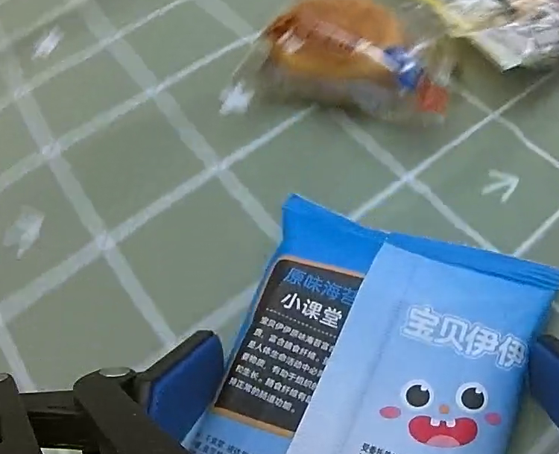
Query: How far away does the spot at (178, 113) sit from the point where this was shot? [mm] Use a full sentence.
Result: The spot at (178, 113) lies at roughly 217 mm from the camera.
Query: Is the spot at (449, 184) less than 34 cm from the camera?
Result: yep
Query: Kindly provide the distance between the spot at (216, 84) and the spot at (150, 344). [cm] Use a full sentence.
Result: The 3D distance between the spot at (216, 84) and the spot at (150, 344) comes to 11.1 cm.
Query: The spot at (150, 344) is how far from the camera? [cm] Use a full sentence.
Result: From the viewpoint of this photo, the spot at (150, 344) is 16.8 cm away.
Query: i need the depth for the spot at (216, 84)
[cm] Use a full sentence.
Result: Measured from the camera, the spot at (216, 84) is 22.5 cm away.
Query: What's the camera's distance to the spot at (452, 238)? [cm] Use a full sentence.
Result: The range from the camera to the spot at (452, 238) is 17.9 cm.
